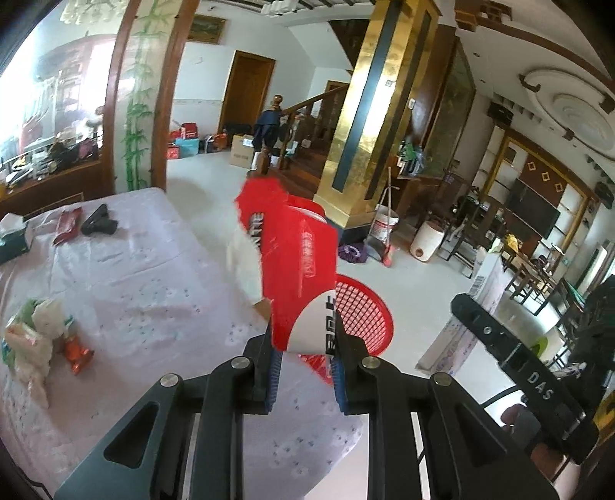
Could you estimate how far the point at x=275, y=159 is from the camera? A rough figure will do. About 3.2 meters
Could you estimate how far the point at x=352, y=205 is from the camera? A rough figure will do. About 2.0 meters
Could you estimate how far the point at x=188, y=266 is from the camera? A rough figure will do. About 0.4 meters
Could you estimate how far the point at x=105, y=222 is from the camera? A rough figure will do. About 0.4 meters
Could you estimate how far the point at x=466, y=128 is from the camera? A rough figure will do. About 3.6 meters
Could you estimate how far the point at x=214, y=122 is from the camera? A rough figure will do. About 3.9 meters
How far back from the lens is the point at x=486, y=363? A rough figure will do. About 1.4 meters
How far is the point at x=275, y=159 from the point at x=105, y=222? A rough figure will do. About 3.0 meters
